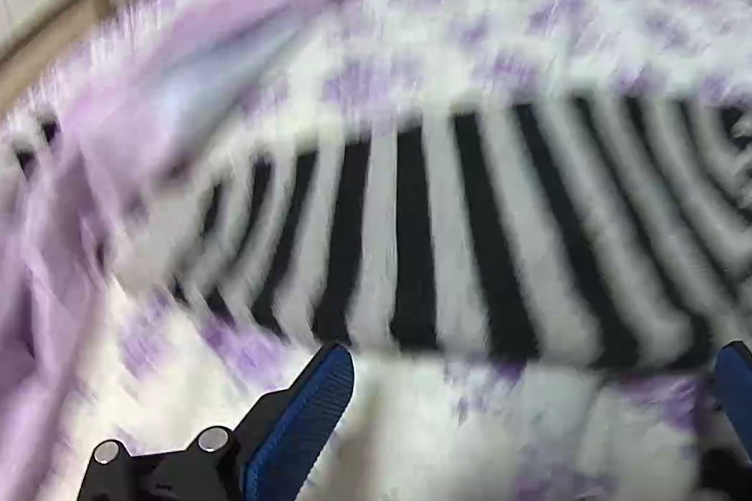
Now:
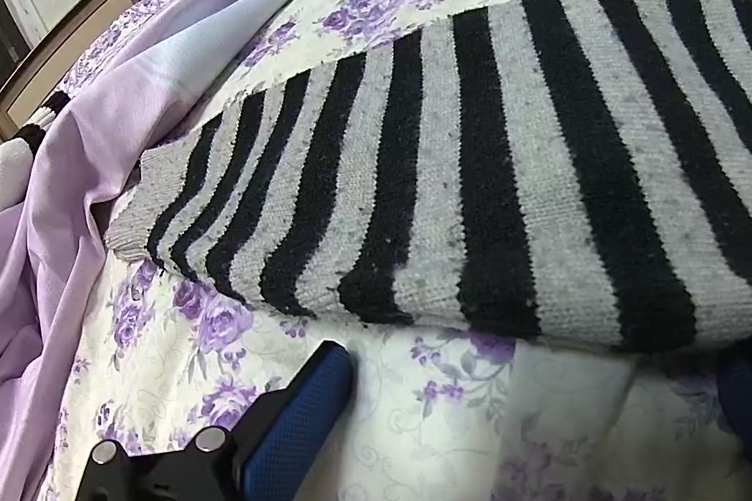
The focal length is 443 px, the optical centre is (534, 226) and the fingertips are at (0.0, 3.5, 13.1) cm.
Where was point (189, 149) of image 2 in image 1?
[200, 198]
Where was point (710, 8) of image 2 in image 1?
[651, 117]
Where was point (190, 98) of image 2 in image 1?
[193, 147]
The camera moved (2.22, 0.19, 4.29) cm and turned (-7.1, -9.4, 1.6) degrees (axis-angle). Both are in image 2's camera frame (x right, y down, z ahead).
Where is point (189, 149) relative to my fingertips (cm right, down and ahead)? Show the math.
Match in image 1: (200, 198)
Lens distortion: too large to triangulate
Depth by eye ≈ 16.5 cm
Right of the camera ≈ -16.9 cm
Down from the camera ≈ -3.8 cm
From the fingertips = (right, down, depth) − fingertips = (-16.9, -3.8, 16.5) − (0.0, 3.5, 13.1) = (-16.9, -7.3, 3.4) cm
Would the fingertips close on that exact spot? no
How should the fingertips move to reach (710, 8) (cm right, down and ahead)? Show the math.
Match in image 1: (651, 117)
Lens distortion: too large to triangulate
Depth by eye ≈ 15.3 cm
Right of the camera ≈ 7.1 cm
Down from the camera ≈ -8.8 cm
From the fingertips = (right, down, depth) − fingertips = (7.1, -8.8, 15.3) − (0.0, 3.5, 13.1) = (7.1, -12.3, 2.2) cm
Would the fingertips close on that exact spot? no
